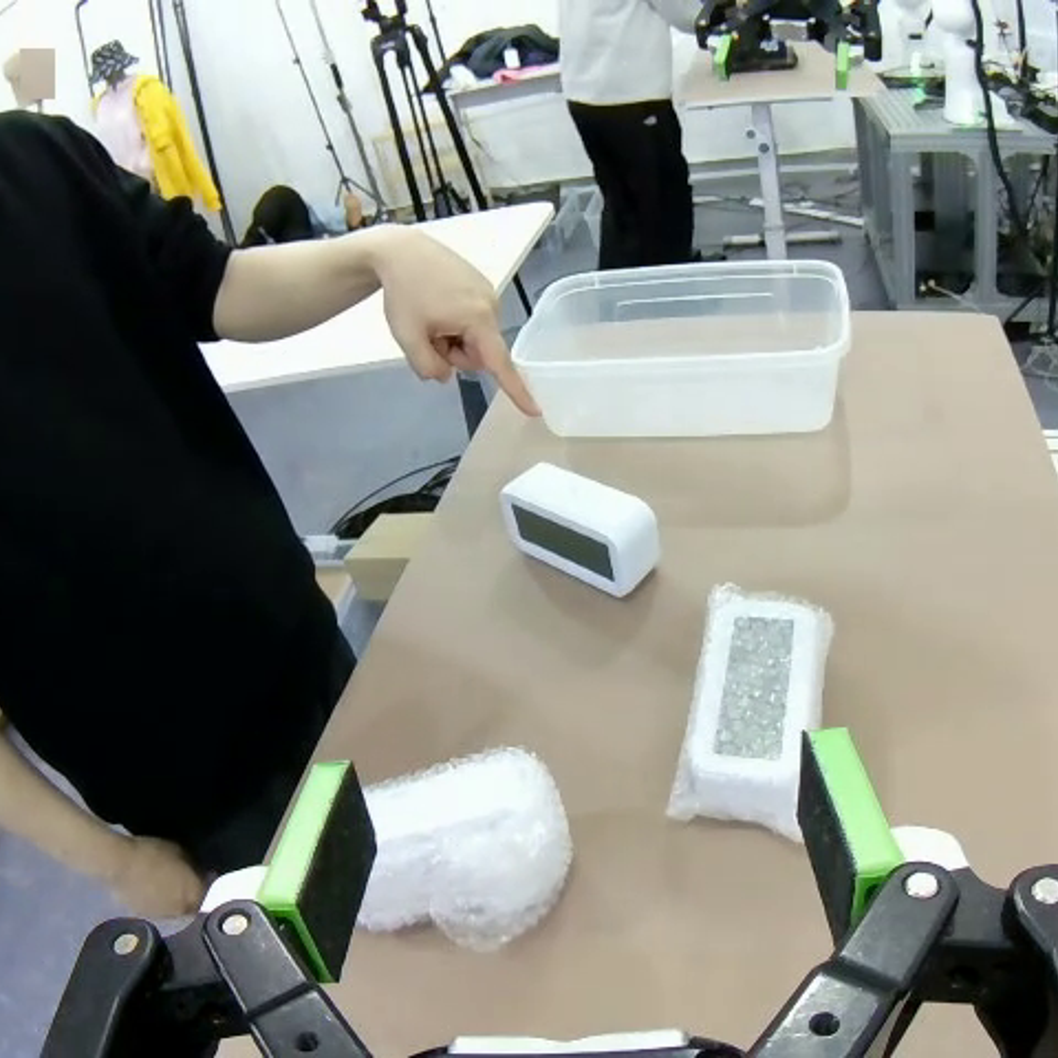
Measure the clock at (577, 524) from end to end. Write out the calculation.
Physical size ~ 14.0 cm
Edges: (503, 491), (657, 561)
Size in pixels = sqrt((657 - 503)**2 + (561 - 491)**2) = 169 px
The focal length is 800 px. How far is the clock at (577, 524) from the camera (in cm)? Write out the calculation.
Distance = focal length * physical size / size in pixels = 800 * 14.0 / 169 = 66.3 cm
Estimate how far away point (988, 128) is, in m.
1.768
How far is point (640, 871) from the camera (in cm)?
46.8
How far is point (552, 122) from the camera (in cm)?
353.2
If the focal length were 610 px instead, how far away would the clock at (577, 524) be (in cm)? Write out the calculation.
Distance = focal length * physical size / size in pixels = 610 * 14.0 / 169 = 50.5 cm
